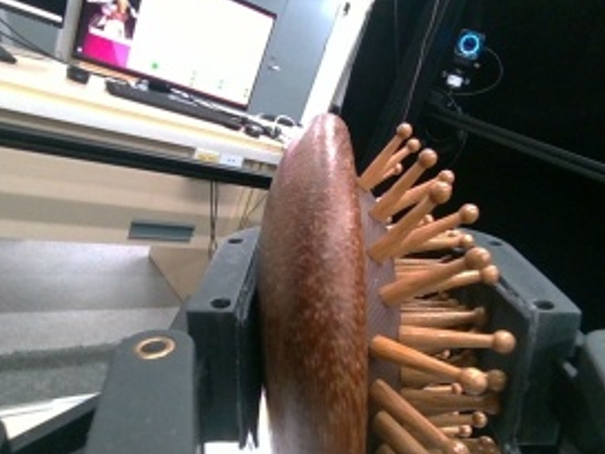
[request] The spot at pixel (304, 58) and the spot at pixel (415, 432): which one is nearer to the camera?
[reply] Closer: the spot at pixel (415, 432)
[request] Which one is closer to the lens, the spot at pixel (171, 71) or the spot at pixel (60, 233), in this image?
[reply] It's the spot at pixel (60, 233).
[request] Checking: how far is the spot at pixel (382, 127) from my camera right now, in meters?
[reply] That's 1.46 m.
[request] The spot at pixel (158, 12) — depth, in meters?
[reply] The camera is 1.57 m from the spot at pixel (158, 12).
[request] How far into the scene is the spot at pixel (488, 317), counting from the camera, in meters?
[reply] Estimated at 0.09 m.
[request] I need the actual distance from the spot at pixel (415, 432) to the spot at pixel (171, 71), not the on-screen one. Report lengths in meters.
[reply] Around 1.75 m, point to point.
